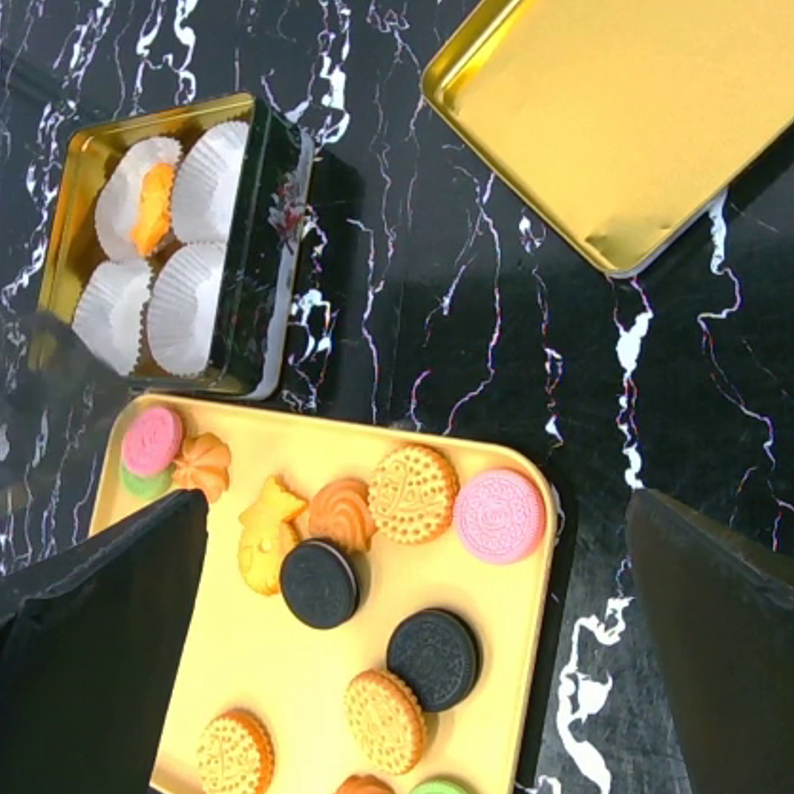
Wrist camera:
<question>If a visual-servo error is the orange cookie's pixel position minus the cookies's, does the x part of that error point left or right?</question>
<answer>Left</answer>
<question>Would a leftward swipe starting at the orange cookie, as seen by the camera, head toward the cookies?</question>
<answer>No</answer>
<question>Reading the picture as a north-up map, is the cookies further north than the orange cookie?</question>
<answer>No</answer>
<question>Which has less clearance from the photo's top edge, the cookies or the orange cookie?</question>
<answer>The orange cookie</answer>
